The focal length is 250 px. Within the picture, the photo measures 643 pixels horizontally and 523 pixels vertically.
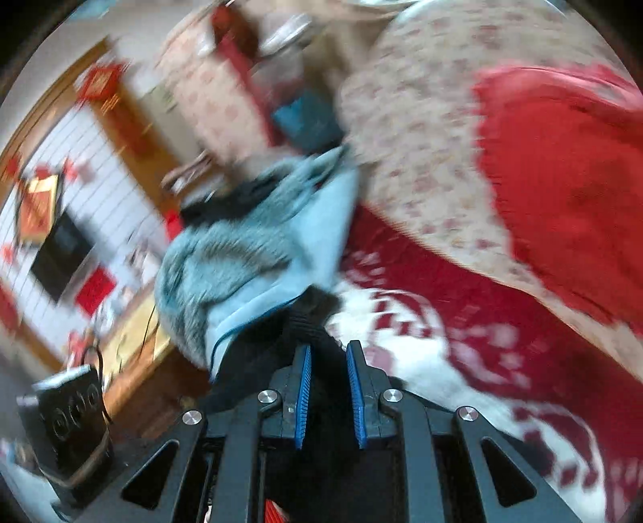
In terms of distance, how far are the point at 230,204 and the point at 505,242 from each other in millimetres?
473

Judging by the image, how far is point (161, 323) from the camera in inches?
18.08

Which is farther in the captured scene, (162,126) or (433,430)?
(162,126)

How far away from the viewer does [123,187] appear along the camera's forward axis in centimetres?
123.5

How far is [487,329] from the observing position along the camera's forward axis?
0.21 metres

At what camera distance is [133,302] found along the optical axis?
1.27 m

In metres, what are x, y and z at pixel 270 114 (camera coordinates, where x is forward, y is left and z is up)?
(0.739, 0.195, 0.625)

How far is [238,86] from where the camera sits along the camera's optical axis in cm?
90.5

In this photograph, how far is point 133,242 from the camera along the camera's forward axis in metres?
1.38

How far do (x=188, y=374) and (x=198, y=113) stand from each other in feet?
4.62

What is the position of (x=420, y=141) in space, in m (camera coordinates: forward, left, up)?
(0.435, -0.208, 0.307)

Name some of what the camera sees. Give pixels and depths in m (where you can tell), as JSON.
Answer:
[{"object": "red cushion", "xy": [563, 181]}, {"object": "blue fleece", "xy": [240, 257], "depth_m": 0.397}]

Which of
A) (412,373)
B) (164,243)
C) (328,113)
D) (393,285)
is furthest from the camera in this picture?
(164,243)

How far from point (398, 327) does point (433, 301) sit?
57 millimetres

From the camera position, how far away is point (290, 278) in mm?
415

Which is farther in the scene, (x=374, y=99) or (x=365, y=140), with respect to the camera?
(x=365, y=140)

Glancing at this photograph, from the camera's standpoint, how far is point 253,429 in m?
0.06

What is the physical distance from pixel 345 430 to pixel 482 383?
0.14m
